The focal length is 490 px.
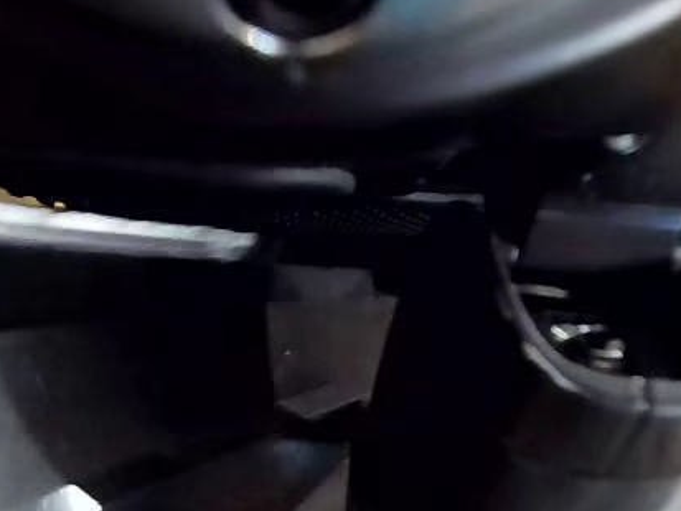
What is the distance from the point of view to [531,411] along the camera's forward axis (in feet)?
0.167

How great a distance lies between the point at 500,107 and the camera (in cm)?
5.1

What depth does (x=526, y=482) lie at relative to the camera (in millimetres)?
54

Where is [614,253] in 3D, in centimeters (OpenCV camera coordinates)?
(3.2, 0.0, 6.2)

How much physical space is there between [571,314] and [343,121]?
0.036m

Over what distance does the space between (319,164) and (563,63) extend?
0.025 m

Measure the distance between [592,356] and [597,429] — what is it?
0.034 ft

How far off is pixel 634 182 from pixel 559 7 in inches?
0.92

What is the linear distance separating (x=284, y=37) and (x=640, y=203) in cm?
4.4

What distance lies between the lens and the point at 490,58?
4.8 centimetres

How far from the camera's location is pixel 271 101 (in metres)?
0.050

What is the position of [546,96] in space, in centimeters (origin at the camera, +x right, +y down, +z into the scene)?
(1.9, -1.4, 5.0)

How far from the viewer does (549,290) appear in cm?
6.2

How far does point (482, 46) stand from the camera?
4.8 centimetres

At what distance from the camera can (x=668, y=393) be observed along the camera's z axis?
50mm

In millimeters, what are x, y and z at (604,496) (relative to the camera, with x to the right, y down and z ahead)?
(29, 27, 54)

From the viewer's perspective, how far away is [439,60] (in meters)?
0.048
